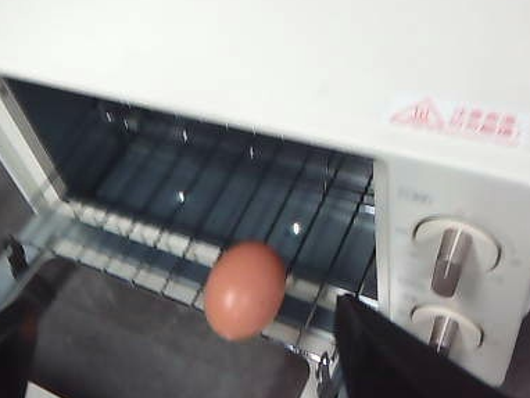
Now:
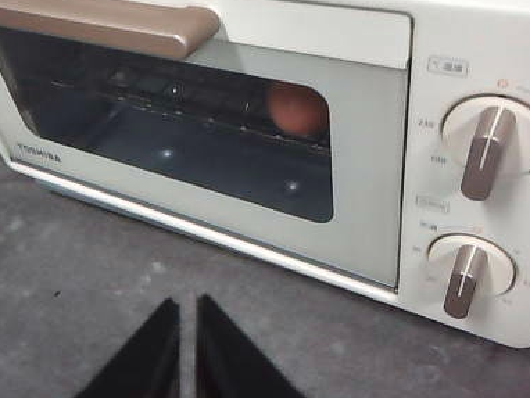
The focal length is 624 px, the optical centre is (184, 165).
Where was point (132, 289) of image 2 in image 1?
[159, 333]
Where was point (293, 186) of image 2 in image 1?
[298, 229]
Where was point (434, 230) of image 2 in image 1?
[415, 301]
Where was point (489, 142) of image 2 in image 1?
[449, 263]
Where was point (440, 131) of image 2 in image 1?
[413, 237]
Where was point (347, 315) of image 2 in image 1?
hidden
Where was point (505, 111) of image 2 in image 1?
[463, 234]
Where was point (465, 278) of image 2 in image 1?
[441, 344]
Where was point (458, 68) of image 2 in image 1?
[423, 198]
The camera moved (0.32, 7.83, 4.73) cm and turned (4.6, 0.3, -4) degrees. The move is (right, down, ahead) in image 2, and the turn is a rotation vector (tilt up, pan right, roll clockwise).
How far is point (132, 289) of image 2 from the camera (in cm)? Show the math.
Match in image 1: (159, 333)
Lens distortion: small
Without the rotation = (159, 333) rotated by (-4.6, -0.3, 4) degrees = (141, 386)
Disparity in y = 386 - 289 = 97 px
Pixels from centre = 386 - 165 = 221 px
Depth = (focal length * move down - pixels from centre * move ahead) / disparity = (624 * 7.83 - 221 * 4.73) / 97 = (4885.92 - 1045.33) / 97 = 3840.59 / 97 = 39.6 cm
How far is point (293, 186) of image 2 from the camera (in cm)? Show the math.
Match in image 1: (298, 229)
Lens distortion: small
Without the rotation = (298, 229) rotated by (-4.6, -0.3, 4) degrees = (289, 288)
Disparity in y = 288 - 186 = 102 px
Pixels from centre = 288 - 165 = 123 px
Depth = (focal length * move down - pixels from centre * move ahead) / disparity = (624 * 7.83 - 123 * 4.73) / 102 = (4885.92 - 581.79) / 102 = 4304.13 / 102 = 42.2 cm
